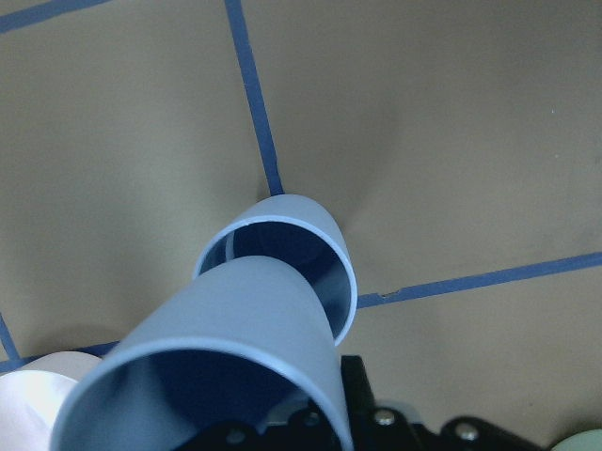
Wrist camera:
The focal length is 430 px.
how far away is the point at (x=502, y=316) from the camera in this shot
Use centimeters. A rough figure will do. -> about 31 cm
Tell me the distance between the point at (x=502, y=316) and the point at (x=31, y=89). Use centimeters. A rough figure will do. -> about 36 cm
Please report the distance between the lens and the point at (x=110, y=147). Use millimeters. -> about 296 mm
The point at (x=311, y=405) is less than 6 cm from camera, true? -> no
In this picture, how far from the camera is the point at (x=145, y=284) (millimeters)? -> about 321 mm
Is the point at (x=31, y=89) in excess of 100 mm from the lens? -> yes
